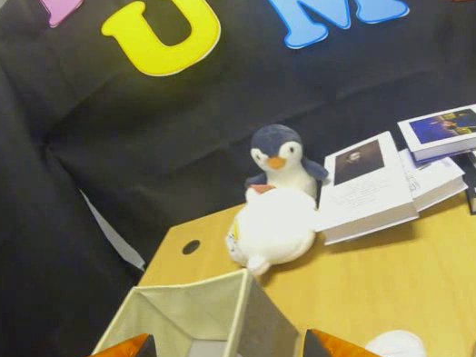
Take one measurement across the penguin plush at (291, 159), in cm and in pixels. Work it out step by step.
True size ≈ 14.2 cm
Edges: (251, 153), (321, 165)
Apparent size = √((321 - 251)² + (165 - 153)²) = 71 px
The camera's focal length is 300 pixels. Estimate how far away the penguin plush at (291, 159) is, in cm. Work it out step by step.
Distance from the camera = focal length × true size / apparent size = 300 × 14.2 / 71 = 60.0 cm
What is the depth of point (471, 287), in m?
0.28
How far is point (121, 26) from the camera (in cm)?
64.0
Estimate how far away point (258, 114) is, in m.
0.74
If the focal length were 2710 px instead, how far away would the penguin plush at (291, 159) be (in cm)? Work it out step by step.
Distance from the camera = focal length × true size / apparent size = 2710 × 14.2 / 71 = 542.0 cm
